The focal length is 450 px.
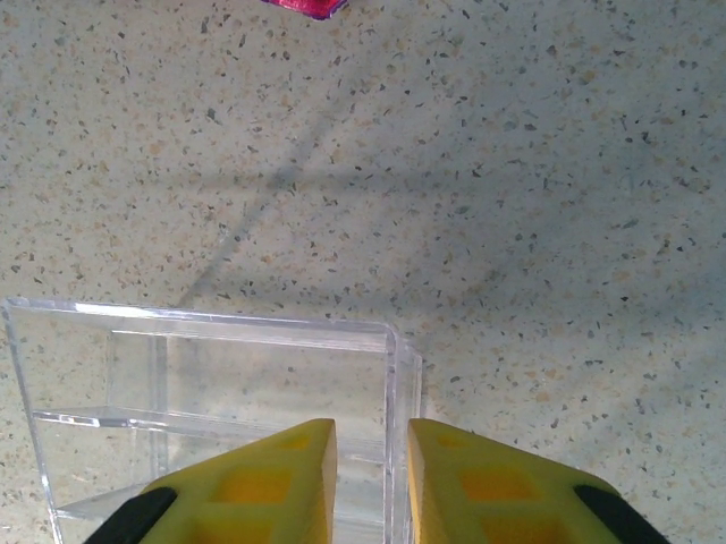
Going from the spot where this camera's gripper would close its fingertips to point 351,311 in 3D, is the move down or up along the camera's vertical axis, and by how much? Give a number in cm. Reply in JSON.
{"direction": "up", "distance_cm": 2.2}

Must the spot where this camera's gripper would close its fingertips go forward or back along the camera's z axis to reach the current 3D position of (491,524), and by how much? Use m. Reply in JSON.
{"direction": "back", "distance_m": 0.036}

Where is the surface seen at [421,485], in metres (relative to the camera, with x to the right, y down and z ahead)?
(0.009, 0.035, 0.073)

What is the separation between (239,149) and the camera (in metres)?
0.164

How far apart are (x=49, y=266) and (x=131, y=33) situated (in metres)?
0.100

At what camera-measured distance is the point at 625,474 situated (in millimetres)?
148

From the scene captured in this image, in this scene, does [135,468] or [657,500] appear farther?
[135,468]

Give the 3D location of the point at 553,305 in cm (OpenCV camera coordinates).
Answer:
(6.3, 1.0, 14.8)

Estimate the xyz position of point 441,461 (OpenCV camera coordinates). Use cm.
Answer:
(1.2, 2.9, 7.0)

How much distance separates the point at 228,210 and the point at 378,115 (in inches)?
2.57

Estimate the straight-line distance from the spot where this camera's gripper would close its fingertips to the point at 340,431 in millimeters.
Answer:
77

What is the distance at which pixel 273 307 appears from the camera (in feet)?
0.547

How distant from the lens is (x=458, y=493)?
0.203 ft

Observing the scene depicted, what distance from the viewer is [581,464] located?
0.151 metres

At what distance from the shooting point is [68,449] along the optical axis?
7.39 inches

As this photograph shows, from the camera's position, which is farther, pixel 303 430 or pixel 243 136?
pixel 243 136

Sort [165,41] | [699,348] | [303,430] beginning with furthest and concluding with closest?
[165,41], [699,348], [303,430]

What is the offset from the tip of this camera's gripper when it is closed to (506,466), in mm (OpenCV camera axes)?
(21, -5, -23)

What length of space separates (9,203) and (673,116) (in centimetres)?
25.0

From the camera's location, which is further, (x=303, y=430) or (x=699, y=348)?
(x=699, y=348)

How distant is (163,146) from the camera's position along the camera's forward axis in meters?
0.169

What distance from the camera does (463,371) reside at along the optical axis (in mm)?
156

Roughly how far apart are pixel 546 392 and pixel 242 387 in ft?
0.366

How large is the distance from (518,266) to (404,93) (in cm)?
7.1

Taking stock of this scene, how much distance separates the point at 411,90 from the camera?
0.150 metres

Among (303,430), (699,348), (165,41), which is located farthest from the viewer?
(165,41)

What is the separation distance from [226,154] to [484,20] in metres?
0.101
